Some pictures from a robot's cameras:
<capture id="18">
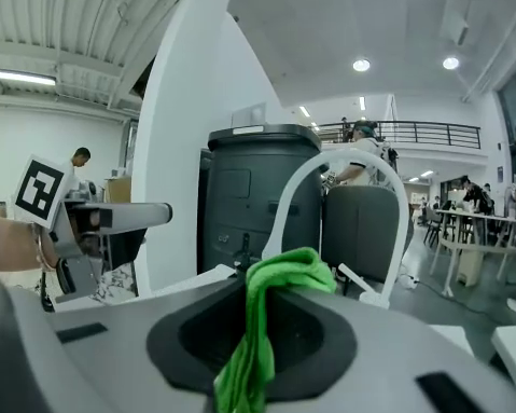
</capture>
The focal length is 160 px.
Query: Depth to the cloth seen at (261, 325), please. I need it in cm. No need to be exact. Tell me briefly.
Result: Close to 9 cm.
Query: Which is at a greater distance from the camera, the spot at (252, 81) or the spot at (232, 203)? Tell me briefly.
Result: The spot at (252, 81), I'd say.
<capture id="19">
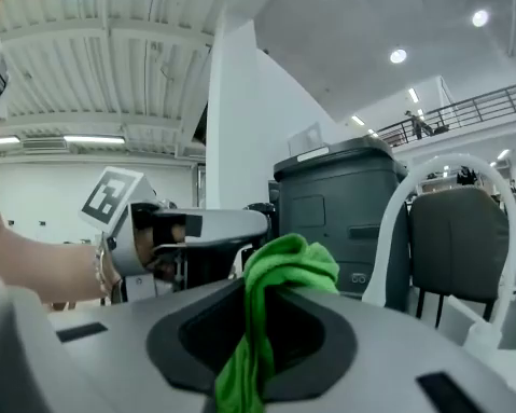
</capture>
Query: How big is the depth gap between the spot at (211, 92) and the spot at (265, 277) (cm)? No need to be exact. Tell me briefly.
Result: 67 cm more distance.
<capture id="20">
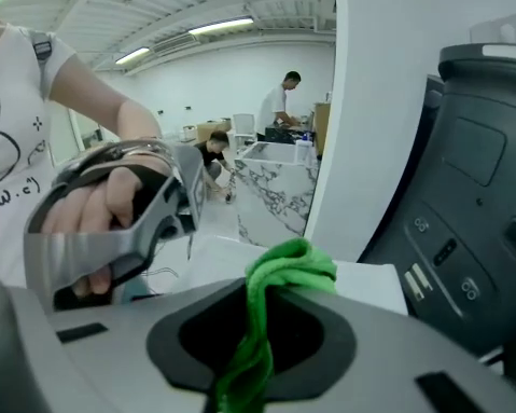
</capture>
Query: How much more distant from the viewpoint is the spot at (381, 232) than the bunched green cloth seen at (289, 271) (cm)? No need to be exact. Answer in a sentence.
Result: It's 47 cm farther away.
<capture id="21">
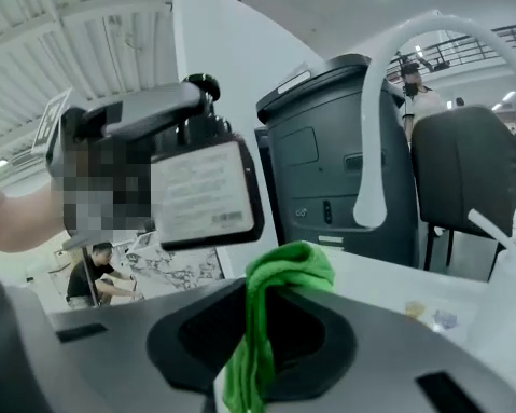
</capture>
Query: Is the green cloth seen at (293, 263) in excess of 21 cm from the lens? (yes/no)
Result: no
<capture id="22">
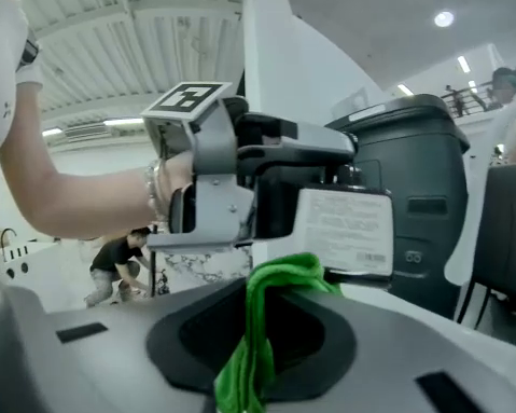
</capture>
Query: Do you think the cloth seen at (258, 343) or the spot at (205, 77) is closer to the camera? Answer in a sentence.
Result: It looks like the cloth seen at (258, 343) is nearer.
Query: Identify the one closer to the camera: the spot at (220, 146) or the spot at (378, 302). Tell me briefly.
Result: Going with the spot at (220, 146).
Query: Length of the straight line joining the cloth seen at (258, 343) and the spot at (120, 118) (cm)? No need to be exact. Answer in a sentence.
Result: They're about 344 cm apart.
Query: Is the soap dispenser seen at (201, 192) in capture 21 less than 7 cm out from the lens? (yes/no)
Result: no
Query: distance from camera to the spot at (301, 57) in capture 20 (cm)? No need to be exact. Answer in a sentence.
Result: It's about 241 cm away.
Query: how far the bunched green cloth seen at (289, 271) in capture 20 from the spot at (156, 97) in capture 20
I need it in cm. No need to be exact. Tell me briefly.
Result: Approximately 537 cm.
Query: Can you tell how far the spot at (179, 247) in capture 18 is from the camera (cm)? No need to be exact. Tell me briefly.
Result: Roughly 66 cm.
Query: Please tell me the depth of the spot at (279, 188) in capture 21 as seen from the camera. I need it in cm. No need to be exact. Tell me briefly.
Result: Somewhere near 71 cm.
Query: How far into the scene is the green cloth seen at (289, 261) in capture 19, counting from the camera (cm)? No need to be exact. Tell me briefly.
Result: About 10 cm.
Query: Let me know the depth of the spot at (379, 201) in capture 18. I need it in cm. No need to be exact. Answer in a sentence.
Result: I'd estimate 54 cm.
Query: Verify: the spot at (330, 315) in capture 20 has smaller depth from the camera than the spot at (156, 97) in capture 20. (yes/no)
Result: yes
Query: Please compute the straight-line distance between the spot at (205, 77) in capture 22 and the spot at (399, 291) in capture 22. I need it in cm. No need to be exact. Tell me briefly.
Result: Roughly 292 cm.
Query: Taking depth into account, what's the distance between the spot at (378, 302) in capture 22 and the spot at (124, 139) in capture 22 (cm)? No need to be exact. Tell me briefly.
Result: About 435 cm apart.
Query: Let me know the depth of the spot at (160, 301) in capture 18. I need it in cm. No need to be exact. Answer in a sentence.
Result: I'd estimate 7 cm.
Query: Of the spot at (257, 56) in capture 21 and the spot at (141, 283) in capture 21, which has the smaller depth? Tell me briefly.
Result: Closer: the spot at (141, 283) in capture 21
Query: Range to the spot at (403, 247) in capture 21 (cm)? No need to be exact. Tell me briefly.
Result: 41 cm, roughly.
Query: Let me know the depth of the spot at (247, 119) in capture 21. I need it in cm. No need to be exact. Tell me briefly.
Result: Around 63 cm.
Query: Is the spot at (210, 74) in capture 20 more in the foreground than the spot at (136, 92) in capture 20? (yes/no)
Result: yes
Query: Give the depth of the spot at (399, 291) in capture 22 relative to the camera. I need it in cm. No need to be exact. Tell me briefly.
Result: About 40 cm from the camera.
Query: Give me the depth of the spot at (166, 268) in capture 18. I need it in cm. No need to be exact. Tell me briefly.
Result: Around 61 cm.
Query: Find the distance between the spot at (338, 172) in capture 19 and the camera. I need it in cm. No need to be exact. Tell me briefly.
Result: 55 cm, roughly.
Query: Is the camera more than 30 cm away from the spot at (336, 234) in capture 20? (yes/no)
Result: yes
